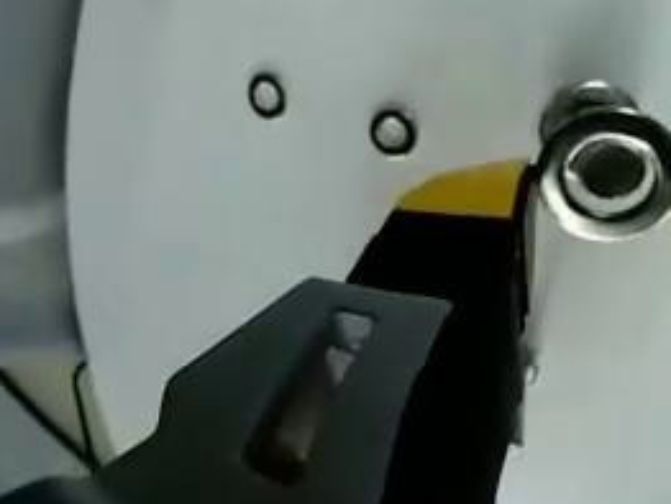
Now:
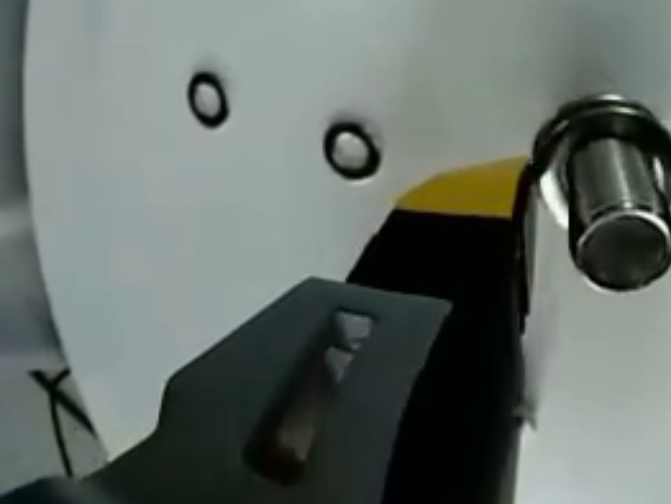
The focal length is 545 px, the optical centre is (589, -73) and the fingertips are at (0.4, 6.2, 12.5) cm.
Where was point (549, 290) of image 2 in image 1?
[545, 277]
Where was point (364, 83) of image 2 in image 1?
[401, 78]
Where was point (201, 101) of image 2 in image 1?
[260, 97]
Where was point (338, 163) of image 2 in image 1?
[381, 142]
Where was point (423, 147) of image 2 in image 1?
[454, 130]
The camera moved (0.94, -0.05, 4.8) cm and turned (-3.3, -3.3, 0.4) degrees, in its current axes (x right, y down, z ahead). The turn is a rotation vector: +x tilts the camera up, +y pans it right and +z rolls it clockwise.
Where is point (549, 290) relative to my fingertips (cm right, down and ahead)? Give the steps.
In image 1: (545, 277)
Lens distortion: too large to triangulate
Depth ≈ 13.8 cm
Right of the camera ≈ -1.2 cm
Down from the camera ≈ 11.0 cm
Offset = (right, down, depth) − fingertips = (-1.2, 11.0, 13.8) − (0.4, 6.2, 12.5) = (-1.6, 4.8, 1.3) cm
Is that point where the fingertips would close? no
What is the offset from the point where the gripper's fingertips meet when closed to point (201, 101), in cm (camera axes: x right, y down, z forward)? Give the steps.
In image 1: (260, 97)
Lens distortion: too large to triangulate
Depth ≈ 14.0 cm
Right of the camera ≈ -12.9 cm
Down from the camera ≈ 5.8 cm
Offset = (right, down, depth) − fingertips = (-12.9, 5.8, 14.0) − (0.4, 6.2, 12.5) = (-13.3, -0.4, 1.5) cm
Is that point where the fingertips would close? no
